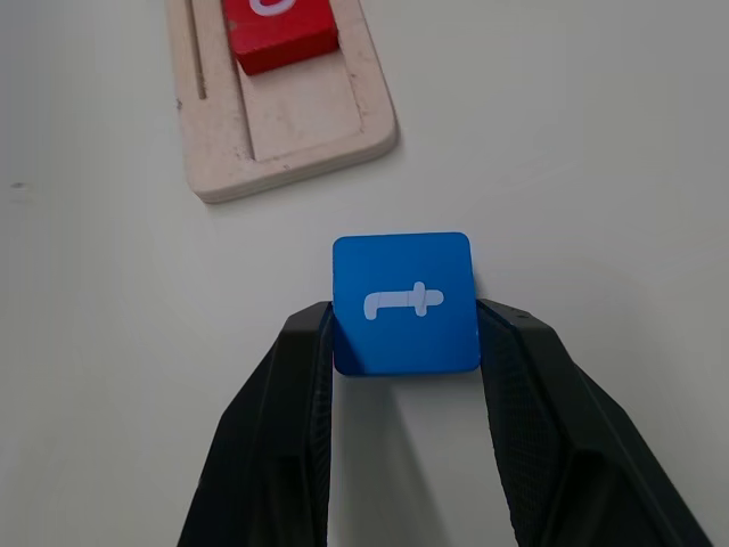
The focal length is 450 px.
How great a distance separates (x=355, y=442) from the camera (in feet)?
0.361

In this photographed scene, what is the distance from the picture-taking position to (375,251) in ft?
0.329

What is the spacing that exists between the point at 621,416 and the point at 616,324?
53 millimetres

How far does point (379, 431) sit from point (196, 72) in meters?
0.118

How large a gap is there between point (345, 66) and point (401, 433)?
10.4 cm

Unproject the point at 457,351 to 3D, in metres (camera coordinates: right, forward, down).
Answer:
(0.020, 0.093, 0.016)

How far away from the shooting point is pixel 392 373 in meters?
0.094

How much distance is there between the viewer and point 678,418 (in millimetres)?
103

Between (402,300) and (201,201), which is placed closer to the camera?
(402,300)

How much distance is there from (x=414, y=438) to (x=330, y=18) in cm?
12.0

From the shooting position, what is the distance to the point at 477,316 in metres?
0.094

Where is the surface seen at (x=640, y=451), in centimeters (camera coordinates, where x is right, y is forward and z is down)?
(3.8, 5.9, 2.4)

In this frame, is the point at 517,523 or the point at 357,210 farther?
the point at 357,210

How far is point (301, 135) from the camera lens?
129 mm

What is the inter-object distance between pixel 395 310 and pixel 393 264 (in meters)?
0.010

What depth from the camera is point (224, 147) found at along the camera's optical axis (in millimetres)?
127

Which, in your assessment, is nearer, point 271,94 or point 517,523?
point 517,523

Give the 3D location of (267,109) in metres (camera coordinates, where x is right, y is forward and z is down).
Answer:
(-0.027, 0.133, -0.049)

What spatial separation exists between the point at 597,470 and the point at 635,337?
2.44 inches

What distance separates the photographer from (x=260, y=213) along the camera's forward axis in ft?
0.425

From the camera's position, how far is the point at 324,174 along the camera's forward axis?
0.131 metres
